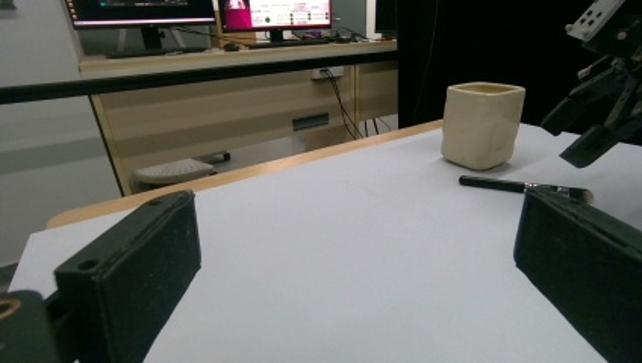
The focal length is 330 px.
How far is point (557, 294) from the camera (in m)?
0.08
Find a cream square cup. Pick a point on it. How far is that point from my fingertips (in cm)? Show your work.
Where the fingertips would meet: at (349, 203), depth ≈ 11.4 cm
Cream square cup: at (482, 126), depth ≈ 42.7 cm
Ahead = object depth - fingertip depth = 42.7 - 11.4 = 31.3 cm
Right of the fingertips ≈ 20.0 cm
Down from the fingertips ≈ -7.9 cm
Straight-line distance = √(ahead² + right² + down²) = √(31.3² + 20.0² + (-7.9)²) = 38.0 cm
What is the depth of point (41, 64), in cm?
106.1
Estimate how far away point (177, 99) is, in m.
1.33
